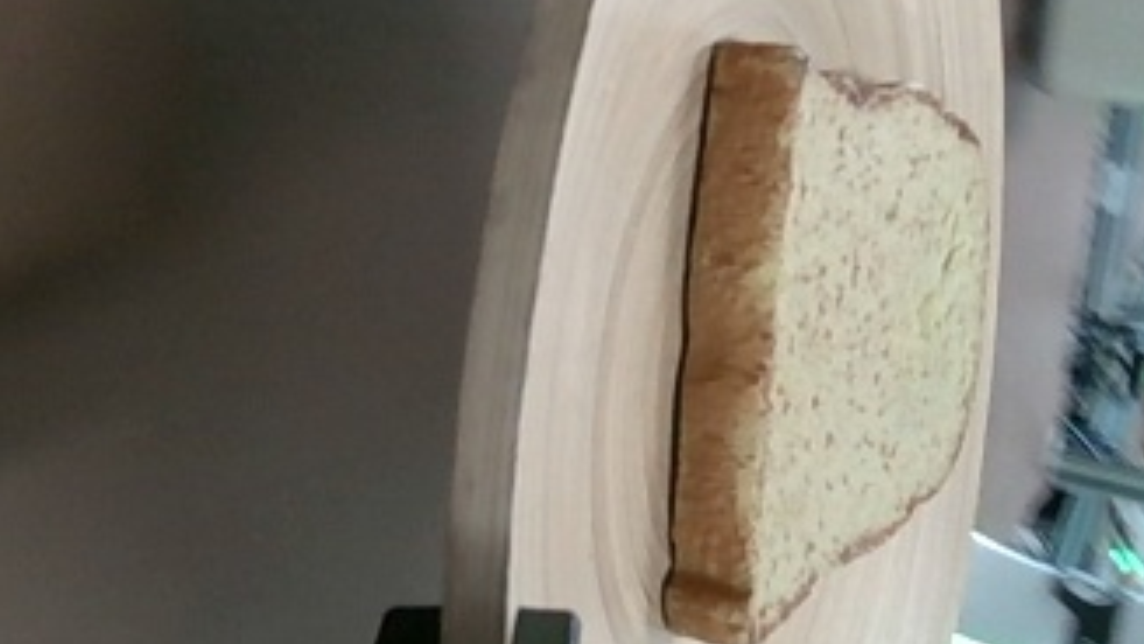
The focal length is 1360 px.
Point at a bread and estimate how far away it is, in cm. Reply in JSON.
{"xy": [841, 229], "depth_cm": 25.0}
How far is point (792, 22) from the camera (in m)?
0.259
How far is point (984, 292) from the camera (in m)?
0.333
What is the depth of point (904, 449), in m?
0.295
